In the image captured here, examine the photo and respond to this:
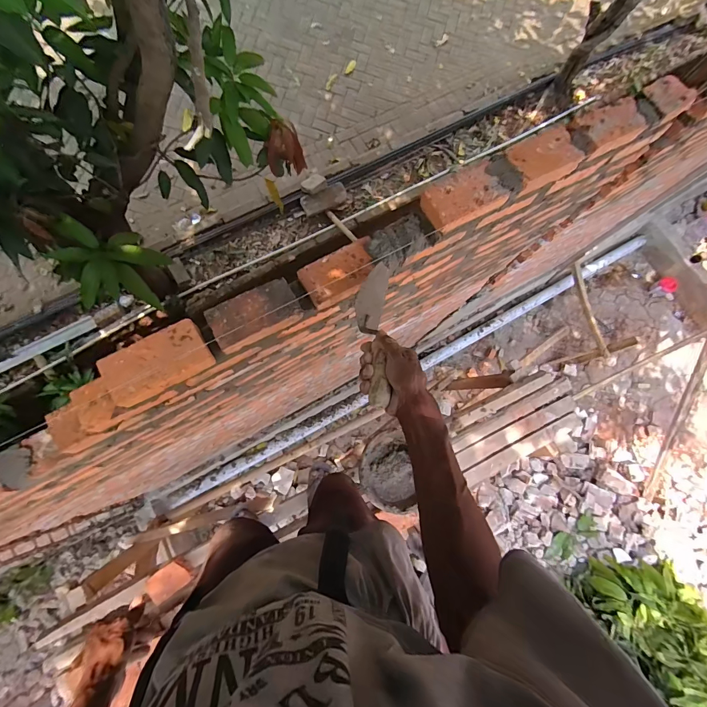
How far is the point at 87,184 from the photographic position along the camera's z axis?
1743 mm

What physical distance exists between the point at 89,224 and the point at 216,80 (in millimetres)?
891

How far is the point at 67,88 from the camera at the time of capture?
1.352m

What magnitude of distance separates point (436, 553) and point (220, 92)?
65.89 inches

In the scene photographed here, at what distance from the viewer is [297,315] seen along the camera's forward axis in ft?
2.149

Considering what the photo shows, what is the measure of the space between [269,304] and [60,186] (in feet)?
4.793

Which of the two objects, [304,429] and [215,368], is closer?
[215,368]

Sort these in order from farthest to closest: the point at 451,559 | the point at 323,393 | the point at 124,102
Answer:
the point at 323,393 > the point at 124,102 > the point at 451,559

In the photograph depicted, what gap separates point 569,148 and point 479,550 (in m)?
0.738

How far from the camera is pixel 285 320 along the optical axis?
645 mm

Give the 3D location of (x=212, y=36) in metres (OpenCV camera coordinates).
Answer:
(-0.511, -1.150, 1.322)

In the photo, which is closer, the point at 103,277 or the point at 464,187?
the point at 464,187

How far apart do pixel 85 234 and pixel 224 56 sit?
0.847 metres

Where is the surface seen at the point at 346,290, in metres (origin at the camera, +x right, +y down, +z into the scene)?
(-0.013, -0.115, 0.664)

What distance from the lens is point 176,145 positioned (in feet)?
4.809

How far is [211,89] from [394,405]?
1.513m

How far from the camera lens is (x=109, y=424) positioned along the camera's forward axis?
2.074 feet

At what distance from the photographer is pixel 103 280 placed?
145.4cm

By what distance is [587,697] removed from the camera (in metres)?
0.204

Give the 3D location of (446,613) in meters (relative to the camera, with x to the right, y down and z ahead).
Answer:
(0.097, 0.269, 0.378)

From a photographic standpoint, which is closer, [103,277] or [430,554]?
[430,554]

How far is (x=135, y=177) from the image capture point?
4.869ft

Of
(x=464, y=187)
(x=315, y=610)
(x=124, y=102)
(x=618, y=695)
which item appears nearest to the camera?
(x=618, y=695)
